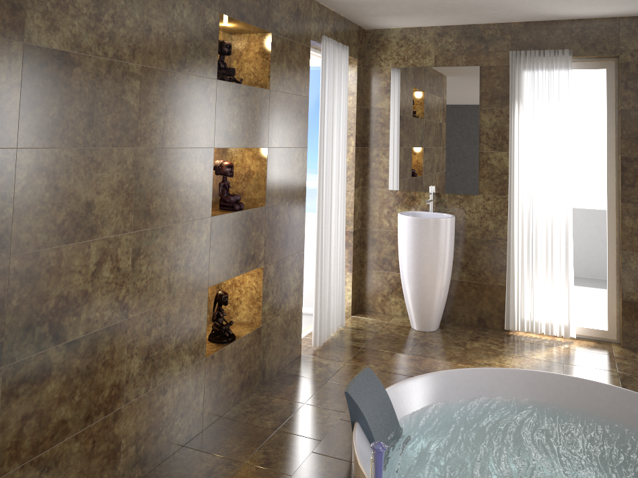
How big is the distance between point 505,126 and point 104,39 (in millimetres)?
3421

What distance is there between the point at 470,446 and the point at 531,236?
221 cm

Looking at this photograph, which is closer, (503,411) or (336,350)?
(503,411)

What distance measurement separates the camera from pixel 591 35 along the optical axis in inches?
169

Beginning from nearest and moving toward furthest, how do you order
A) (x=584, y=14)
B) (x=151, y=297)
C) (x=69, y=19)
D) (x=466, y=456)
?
1. (x=69, y=19)
2. (x=151, y=297)
3. (x=466, y=456)
4. (x=584, y=14)

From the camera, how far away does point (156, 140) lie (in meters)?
2.59

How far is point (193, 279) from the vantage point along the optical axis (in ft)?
9.84

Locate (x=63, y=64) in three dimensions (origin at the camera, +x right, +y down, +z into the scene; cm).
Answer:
(-94, -63, 205)

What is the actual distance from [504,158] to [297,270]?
1956 mm

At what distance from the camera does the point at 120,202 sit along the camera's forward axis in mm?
2444

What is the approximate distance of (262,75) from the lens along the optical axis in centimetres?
349

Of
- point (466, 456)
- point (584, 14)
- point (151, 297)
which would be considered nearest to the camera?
point (151, 297)

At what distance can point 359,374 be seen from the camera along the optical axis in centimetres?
312

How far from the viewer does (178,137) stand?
2731mm

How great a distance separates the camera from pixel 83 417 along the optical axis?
245cm

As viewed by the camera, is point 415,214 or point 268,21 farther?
point 415,214

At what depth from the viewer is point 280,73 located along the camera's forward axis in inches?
142

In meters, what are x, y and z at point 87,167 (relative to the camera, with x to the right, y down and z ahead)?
(-0.89, -0.27, 2.24)

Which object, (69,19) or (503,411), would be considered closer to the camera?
(69,19)

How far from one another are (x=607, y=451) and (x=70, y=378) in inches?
94.1

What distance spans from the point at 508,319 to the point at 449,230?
0.85 metres

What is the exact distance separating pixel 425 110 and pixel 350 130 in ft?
2.20

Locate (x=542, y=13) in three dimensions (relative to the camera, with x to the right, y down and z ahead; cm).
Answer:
(170, -168, 414)
